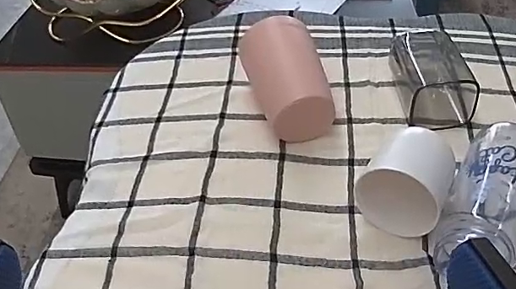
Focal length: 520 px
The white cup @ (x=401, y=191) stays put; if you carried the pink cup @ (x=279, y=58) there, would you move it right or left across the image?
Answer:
Right.
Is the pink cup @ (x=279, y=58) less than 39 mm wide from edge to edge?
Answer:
No.
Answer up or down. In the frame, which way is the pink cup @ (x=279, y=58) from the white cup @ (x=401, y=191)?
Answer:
Up.
